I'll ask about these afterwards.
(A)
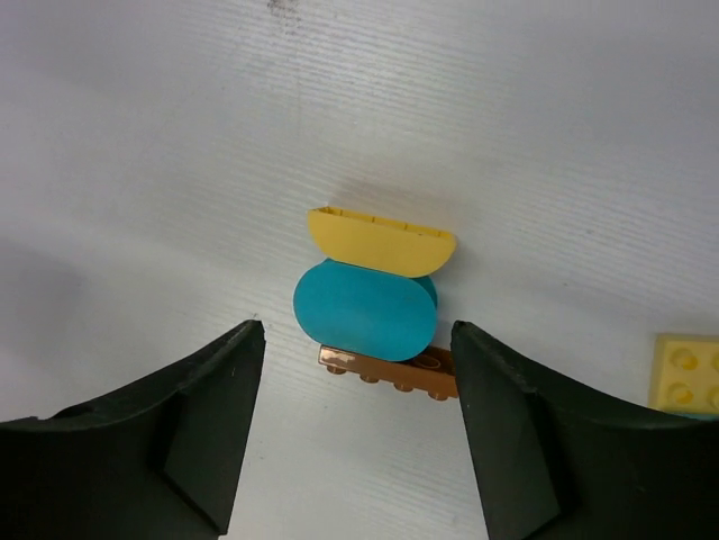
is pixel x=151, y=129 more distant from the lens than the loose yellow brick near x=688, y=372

yes

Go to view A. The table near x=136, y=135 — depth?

From the lens, the table near x=136, y=135 is about 22.8cm away.

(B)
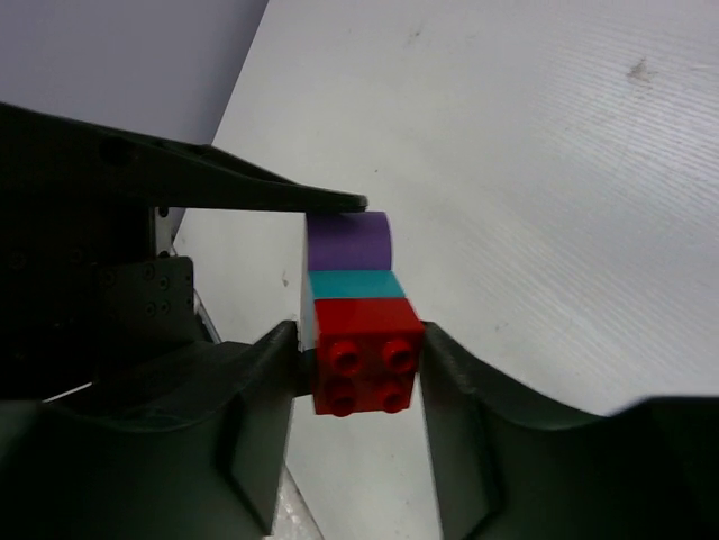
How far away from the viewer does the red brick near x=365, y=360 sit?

The red brick near x=365, y=360 sits 12.6cm from the camera.

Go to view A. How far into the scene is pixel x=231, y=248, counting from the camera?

The range from the camera to pixel x=231, y=248 is 23.0cm.

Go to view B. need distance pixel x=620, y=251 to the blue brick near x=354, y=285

The 3D distance between pixel x=620, y=251 and the blue brick near x=354, y=285 comes to 19.0cm.

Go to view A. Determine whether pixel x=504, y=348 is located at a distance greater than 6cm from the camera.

yes

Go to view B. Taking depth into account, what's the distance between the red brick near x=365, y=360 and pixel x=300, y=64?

Measured point to point, the red brick near x=365, y=360 and pixel x=300, y=64 are 46.9cm apart.

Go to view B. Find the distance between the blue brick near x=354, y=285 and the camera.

The distance from the camera to the blue brick near x=354, y=285 comes out to 14.8cm.

